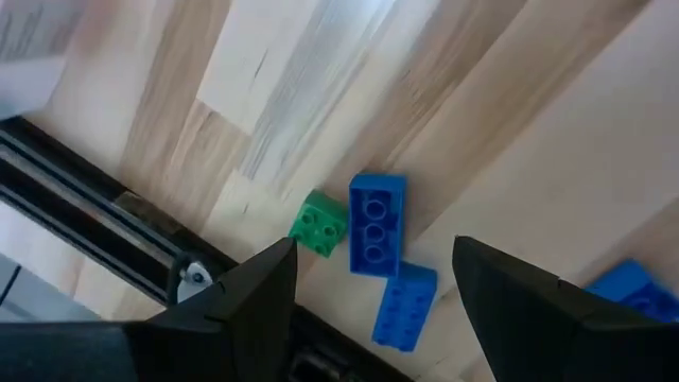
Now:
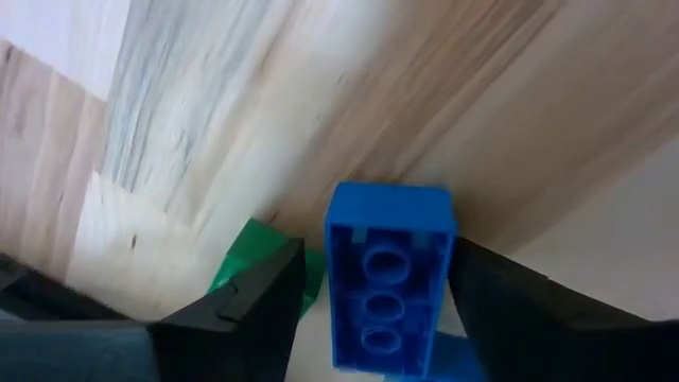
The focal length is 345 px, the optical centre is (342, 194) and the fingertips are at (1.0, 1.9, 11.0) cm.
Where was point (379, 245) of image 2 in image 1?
[373, 199]
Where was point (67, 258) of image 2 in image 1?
[205, 219]
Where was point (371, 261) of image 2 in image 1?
[368, 207]
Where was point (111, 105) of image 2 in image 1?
[252, 137]
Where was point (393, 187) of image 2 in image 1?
[381, 176]
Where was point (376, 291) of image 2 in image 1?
[370, 223]
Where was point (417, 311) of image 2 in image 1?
[391, 237]
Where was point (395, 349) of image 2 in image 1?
[381, 260]
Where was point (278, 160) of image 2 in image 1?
[327, 164]
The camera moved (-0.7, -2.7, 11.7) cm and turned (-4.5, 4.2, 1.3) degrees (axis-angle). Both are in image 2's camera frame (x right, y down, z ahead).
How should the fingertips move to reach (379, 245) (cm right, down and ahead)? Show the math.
Match in image 1: (373, 199)
Lens distortion: small
Corrected for the turn = (373, 199) rotated by (4.5, -4.2, -1.3) degrees = (347, 171)
Parallax in y = 171 - 245 = -74 px
Pixels from centre = 171 - 194 = -23 px
Depth = (focal length * move down - pixels from centre * move ahead) / parallax = (345 * (-2.7) - (-23) * 11.7) / (-74) = (-931.5 - (-269.1)) / (-74) = -662.4 / (-74) = 9.0 cm
Right of the camera = (x - centre x) * depth / focal length = (379 - 342) * 9.0 / 345 = 1.0 cm
Down from the camera = (y - centre y) * depth / focal length = (245 - 194) * 9.0 / 345 = 1.3 cm
Offset = (right, down, depth) - fingertips = (1.0, 1.3, 9.0) - (1.0, 1.9, 11.0) = (0.0, -0.6, -2.0) cm
Would the fingertips close on that exact spot? maybe
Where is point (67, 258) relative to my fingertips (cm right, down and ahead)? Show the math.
Match in image 1: (205, 219)
Lens distortion: small
Corrected for the turn = (205, 219) rotated by (4.5, -4.2, -1.3) degrees = (176, 196)
Parallax in x = 176 - 67 = 109 px
Pixels from centre = 176 - 342 = -166 px
Depth = (focal length * move right - pixels from centre * move ahead) / parallax = (345 * (-0.7) - (-166) * 11.7) / 109 = (-241.5 - (-1942.2)) / 109 = 1700.7 / 109 = 15.6 cm
Right of the camera ~ -12.7 cm
Down from the camera ~ 2.9 cm
Offset = (right, down, depth) - fingertips = (-12.7, 2.9, 15.6) - (1.0, 1.9, 11.0) = (-13.7, 1.0, 4.6) cm
Would the fingertips close on that exact spot? no
